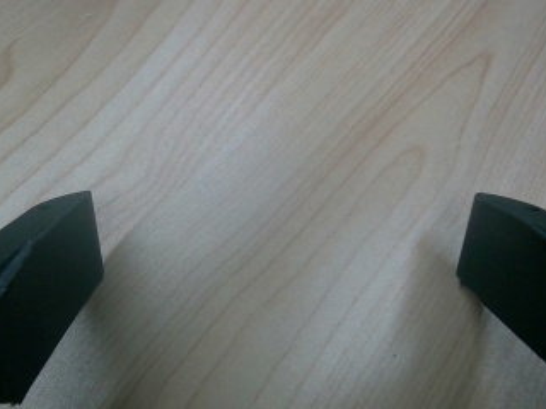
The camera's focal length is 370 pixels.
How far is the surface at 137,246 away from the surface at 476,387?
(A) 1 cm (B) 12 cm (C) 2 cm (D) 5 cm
B
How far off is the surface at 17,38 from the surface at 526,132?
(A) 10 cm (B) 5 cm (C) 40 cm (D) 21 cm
D
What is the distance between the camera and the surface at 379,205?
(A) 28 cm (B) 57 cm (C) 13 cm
C
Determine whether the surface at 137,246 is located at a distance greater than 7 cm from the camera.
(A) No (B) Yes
B
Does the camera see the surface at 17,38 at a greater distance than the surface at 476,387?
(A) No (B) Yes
B
